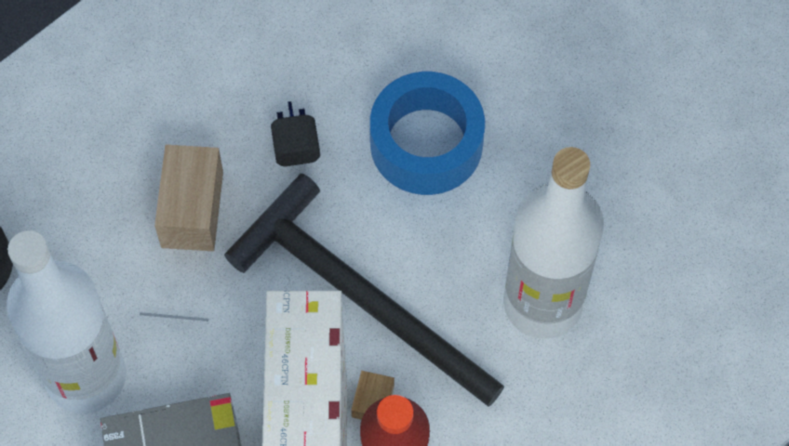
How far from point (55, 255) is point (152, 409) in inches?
9.01

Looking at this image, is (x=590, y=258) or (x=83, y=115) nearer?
(x=590, y=258)

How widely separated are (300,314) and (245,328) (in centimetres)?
25.1

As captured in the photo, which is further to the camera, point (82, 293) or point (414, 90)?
point (414, 90)

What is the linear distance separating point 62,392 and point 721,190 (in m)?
0.661

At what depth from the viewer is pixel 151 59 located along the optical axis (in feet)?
6.080

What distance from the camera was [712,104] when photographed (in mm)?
1833

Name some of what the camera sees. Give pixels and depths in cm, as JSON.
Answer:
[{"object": "block", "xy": [370, 391], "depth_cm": 168.7}]

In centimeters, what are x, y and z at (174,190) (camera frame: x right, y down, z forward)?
(-20.8, -3.1, 173.4)

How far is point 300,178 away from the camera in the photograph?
1.771 meters

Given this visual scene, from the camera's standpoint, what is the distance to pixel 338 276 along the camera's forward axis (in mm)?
1731

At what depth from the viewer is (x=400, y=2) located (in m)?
1.880

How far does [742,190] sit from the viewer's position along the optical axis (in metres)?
1.794

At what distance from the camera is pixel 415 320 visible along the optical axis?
67.48 inches

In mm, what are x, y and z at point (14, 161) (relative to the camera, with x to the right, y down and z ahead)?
(-374, -61, 1806)

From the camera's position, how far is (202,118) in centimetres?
182.6

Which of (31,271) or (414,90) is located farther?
(414,90)

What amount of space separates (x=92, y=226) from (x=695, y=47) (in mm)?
629
